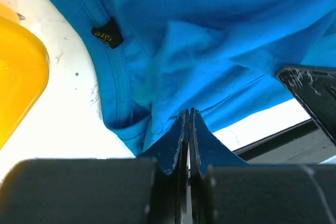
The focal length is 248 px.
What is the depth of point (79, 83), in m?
0.176
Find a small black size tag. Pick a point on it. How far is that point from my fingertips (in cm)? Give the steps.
Where the fingertips would meet: at (189, 115), depth ≈ 14.9 cm
Small black size tag: at (107, 33), depth ≈ 15.6 cm
Forward = object depth − fingertip depth = 15.6 − 14.9 = 0.7 cm
Right of the fingertips ≈ -5.2 cm
Down from the fingertips ≈ -5.1 cm
Straight-line distance = √(forward² + right² + down²) = √(0.7² + (-5.2)² + (-5.1)²) = 7.3 cm
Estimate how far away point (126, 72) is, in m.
0.183
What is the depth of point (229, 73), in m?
0.223
